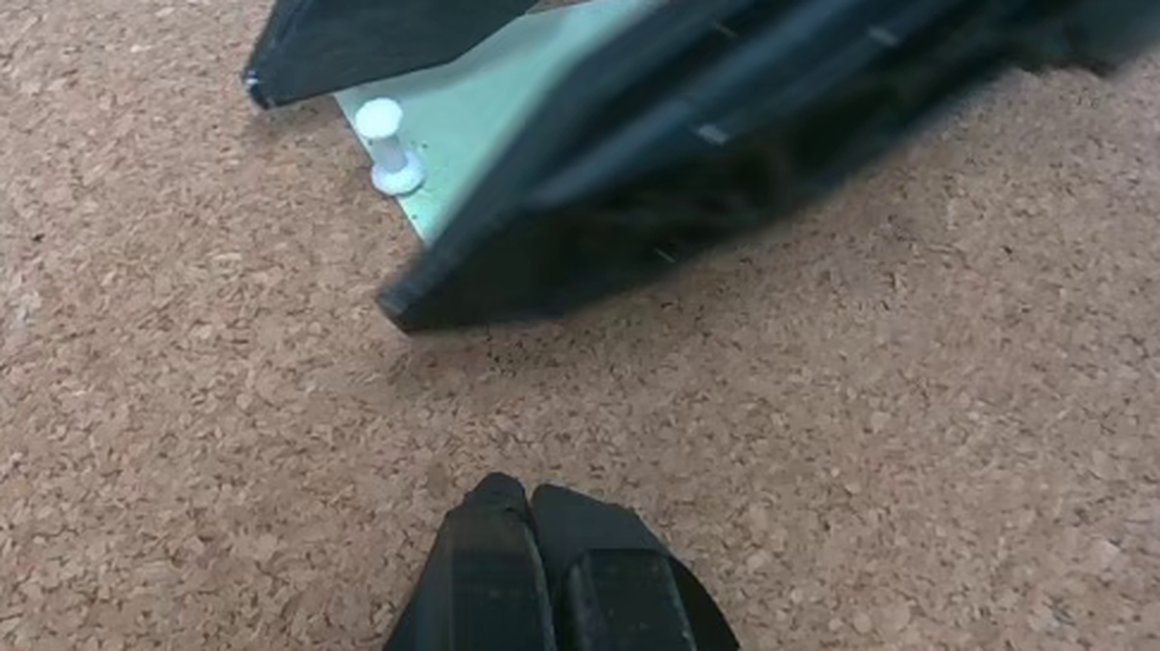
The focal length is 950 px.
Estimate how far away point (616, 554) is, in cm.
7.9
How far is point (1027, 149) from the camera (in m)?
0.15
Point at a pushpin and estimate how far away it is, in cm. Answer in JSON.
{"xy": [397, 172], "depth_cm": 13.4}
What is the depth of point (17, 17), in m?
0.16
